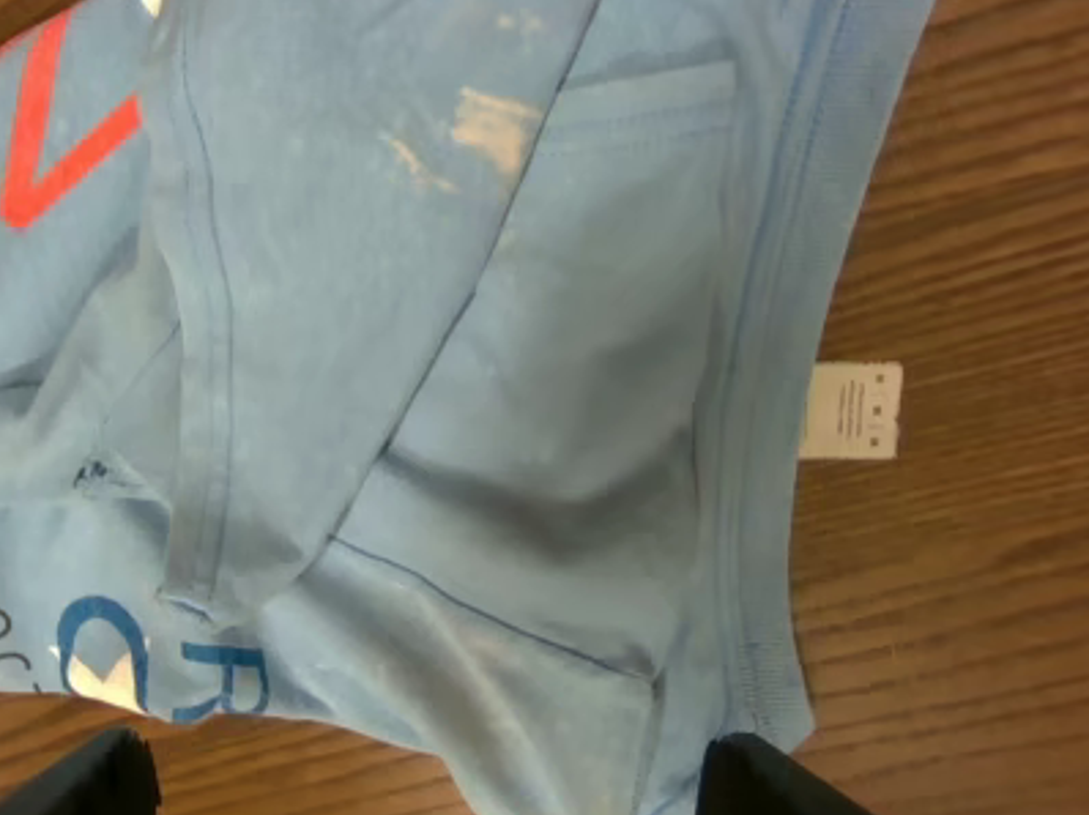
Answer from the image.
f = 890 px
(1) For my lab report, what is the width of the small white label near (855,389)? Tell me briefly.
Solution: To grasp the small white label near (855,389), the gripper must open about 2.3 cm.
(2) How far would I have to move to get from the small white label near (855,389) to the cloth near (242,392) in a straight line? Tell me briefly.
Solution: The distance from the small white label near (855,389) to the cloth near (242,392) is 16.9 cm.
